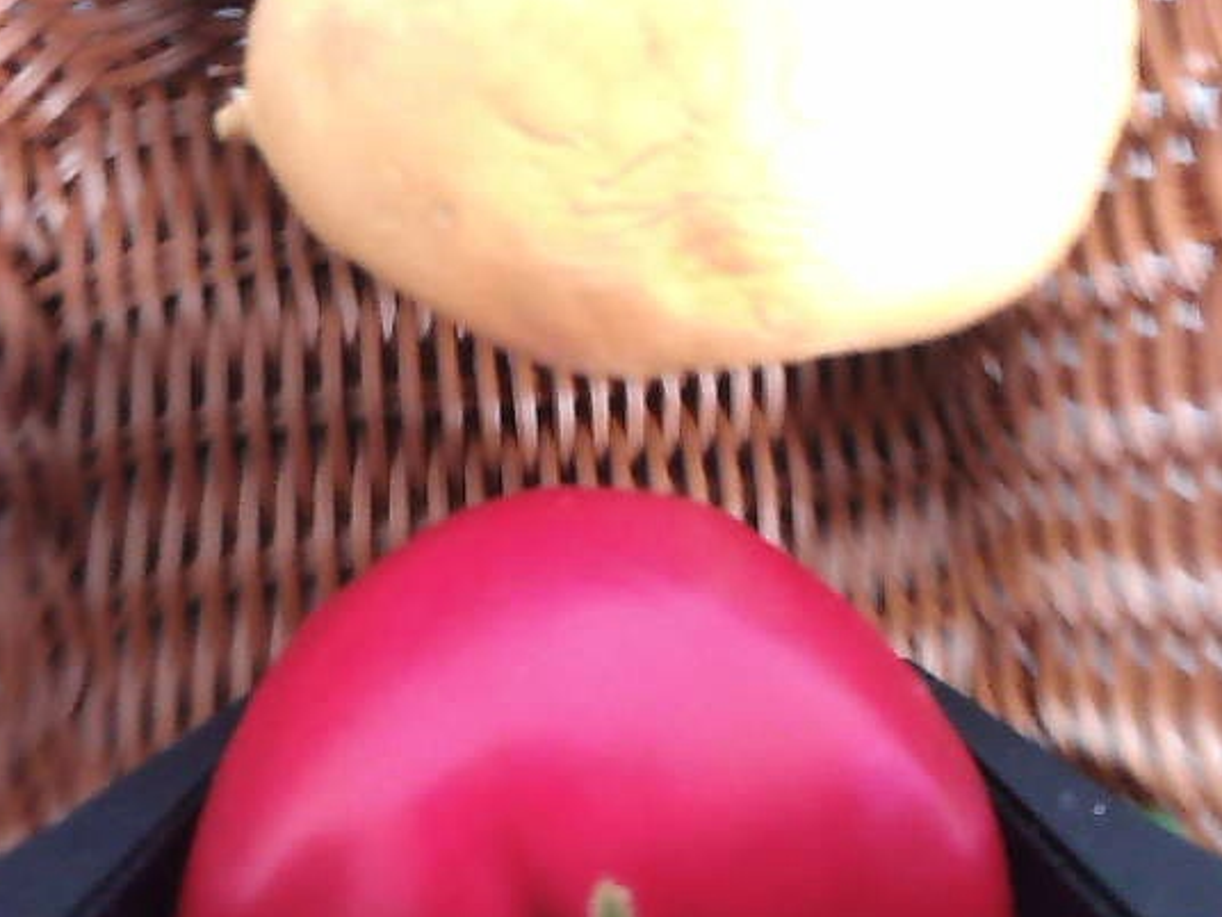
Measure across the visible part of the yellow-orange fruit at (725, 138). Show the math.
Actual span ≈ 9.2 cm
Edge pixels: (249, 138), (1118, 138)
Span in the image = 1118 − 249 = 869 px
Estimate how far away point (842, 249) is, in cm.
10.2
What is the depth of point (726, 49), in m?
0.092
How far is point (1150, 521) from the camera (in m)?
0.130
